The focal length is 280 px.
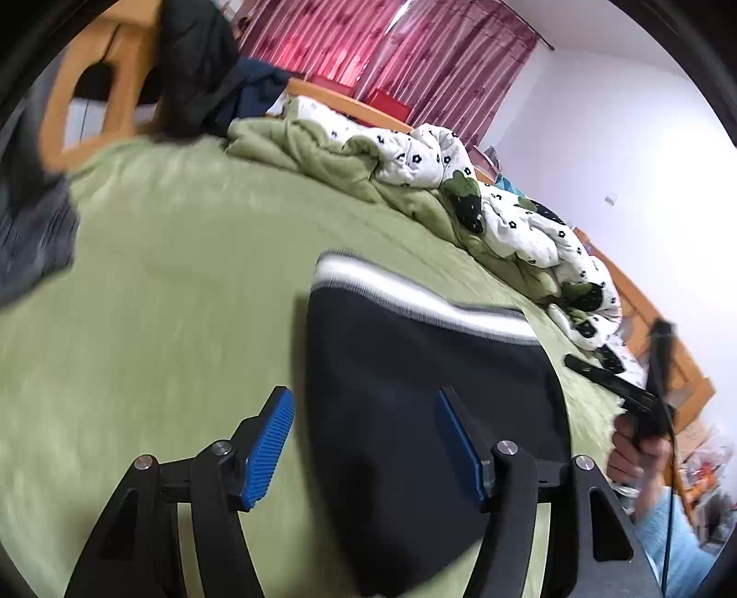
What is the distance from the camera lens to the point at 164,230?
28.0 cm

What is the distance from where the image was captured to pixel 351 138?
2.048 feet

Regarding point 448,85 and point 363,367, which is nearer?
point 363,367

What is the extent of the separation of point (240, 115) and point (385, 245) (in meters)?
0.63

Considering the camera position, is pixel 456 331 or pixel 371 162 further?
pixel 371 162

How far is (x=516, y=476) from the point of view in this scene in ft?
0.20

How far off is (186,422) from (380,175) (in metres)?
0.74

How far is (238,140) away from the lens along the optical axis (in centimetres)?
56.5

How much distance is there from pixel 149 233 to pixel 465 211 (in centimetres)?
78.0

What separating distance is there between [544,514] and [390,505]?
22.0 cm

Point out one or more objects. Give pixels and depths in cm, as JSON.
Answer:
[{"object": "pants", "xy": [415, 405], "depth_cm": 21.9}, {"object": "bed", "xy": [161, 322], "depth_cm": 19.9}]

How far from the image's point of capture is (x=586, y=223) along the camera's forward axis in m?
1.36

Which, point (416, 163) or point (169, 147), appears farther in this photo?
point (416, 163)

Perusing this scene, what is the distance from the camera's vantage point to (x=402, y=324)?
276 millimetres

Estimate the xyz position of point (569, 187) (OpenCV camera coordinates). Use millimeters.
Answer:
(1473, -952, 1478)

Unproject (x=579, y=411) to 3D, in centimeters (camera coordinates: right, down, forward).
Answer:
(44.9, 19.1, 44.4)

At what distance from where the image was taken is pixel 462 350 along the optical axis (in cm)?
29.4

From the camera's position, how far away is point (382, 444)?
0.592ft
